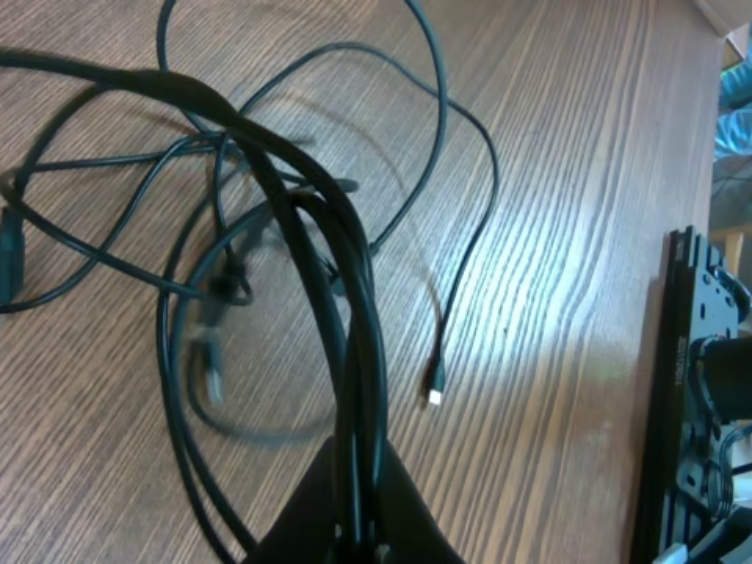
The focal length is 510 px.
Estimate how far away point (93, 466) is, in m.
0.205
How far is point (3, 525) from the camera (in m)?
0.186
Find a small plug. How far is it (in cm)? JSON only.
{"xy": [8, 243], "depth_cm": 20.5}
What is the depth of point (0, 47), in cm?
22.4
